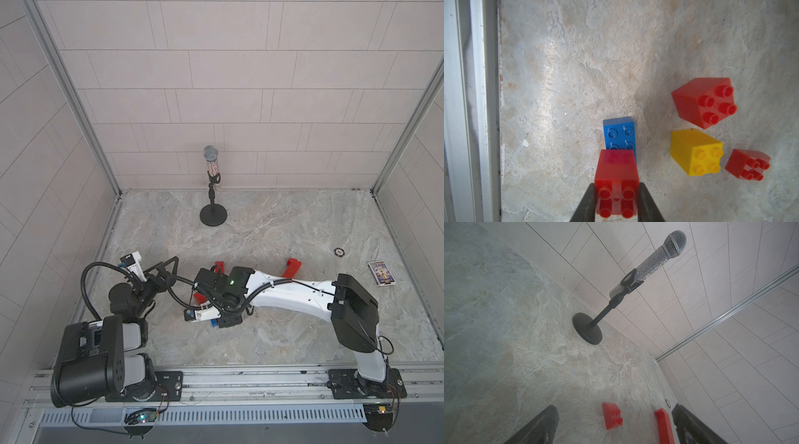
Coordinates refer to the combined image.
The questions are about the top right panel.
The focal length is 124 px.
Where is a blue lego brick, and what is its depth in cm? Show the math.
Location: (619, 132)
Edge pixels: (605, 141), (635, 138)
Apparent size = √((635 − 605)² + (141 − 138)²) = 30 px
Real size ≈ 3.1 cm
Distance = focal length × real size / apparent size = 124 × 3.1 / 30 = 12.8 cm
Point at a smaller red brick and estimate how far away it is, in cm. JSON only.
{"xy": [747, 165], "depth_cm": 16.1}
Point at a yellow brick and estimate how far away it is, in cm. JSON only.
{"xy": [696, 151], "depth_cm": 12.2}
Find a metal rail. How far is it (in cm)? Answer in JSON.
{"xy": [482, 95], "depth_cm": 12.0}
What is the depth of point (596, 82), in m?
0.129
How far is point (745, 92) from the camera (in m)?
0.151
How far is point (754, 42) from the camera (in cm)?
13.6
